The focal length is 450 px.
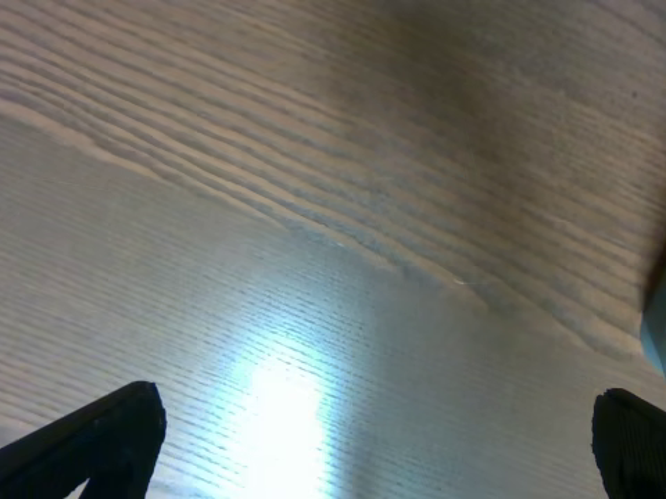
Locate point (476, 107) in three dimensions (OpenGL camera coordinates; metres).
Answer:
(0.089, 0.088, -0.271)

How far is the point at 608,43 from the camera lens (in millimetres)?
262

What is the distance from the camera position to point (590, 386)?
11.26 inches

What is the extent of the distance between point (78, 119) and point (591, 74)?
31.6cm

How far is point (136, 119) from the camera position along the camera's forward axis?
0.284m

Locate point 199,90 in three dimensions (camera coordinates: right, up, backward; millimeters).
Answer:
(-80, 96, -280)

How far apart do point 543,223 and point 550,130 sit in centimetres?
5.8

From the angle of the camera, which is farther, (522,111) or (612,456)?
(522,111)

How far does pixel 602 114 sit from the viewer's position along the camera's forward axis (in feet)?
0.874

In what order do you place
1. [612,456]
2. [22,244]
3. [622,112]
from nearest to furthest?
[612,456] → [622,112] → [22,244]

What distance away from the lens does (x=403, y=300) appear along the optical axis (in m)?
0.287

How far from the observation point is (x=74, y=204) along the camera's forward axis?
29.2 centimetres

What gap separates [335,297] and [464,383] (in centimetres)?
10.3

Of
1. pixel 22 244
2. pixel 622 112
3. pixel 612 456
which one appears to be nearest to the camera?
pixel 612 456

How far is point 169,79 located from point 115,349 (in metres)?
0.173

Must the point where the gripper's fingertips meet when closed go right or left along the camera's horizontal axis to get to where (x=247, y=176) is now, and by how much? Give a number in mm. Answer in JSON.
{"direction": "left", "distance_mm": 60}

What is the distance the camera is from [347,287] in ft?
0.945

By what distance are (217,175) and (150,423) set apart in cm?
20.8

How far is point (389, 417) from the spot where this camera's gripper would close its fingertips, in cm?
21.8

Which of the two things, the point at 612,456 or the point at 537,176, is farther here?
the point at 537,176

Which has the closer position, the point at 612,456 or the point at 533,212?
the point at 612,456

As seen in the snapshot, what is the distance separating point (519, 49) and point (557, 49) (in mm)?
24

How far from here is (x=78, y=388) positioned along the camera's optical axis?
306mm

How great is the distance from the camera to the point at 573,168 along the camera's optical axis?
0.271 m

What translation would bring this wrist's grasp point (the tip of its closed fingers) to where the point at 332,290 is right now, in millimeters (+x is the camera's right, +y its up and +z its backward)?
(-8, 8, -194)

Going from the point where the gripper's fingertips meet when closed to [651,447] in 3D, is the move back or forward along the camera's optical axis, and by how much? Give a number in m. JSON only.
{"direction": "back", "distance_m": 0.025}

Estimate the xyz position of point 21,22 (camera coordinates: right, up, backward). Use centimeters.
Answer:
(-18.1, 13.3, -28.1)
